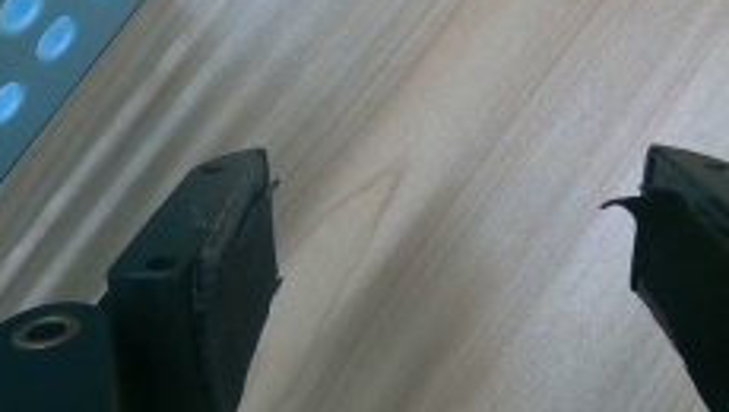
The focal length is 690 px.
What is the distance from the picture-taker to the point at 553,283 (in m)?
0.15

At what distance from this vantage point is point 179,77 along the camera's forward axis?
0.497 ft

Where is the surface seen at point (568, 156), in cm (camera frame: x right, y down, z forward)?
(4.6, -1.1, 15.3)

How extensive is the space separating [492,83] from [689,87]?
0.05 m

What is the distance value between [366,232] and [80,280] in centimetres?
6.0

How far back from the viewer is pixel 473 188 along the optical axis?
0.496 feet

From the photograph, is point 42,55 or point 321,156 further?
point 321,156

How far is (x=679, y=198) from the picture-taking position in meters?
0.09

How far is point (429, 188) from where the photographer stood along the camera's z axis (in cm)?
15.1

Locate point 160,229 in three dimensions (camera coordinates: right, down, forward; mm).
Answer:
(-25, 3, 87)

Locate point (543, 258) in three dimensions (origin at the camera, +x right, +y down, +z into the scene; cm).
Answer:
(4.0, 1.2, 15.0)

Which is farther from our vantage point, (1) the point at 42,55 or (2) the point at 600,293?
(2) the point at 600,293

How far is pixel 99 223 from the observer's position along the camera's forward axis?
0.15m

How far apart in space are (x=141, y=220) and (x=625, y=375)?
110mm

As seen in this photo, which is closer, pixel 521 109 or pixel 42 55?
pixel 42 55

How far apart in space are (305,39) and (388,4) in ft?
0.07

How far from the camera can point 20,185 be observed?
14.8 centimetres

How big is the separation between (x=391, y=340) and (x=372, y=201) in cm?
3.0

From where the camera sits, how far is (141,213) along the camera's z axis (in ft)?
0.49

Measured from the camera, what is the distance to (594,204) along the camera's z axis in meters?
0.15

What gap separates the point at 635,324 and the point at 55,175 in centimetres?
12.9
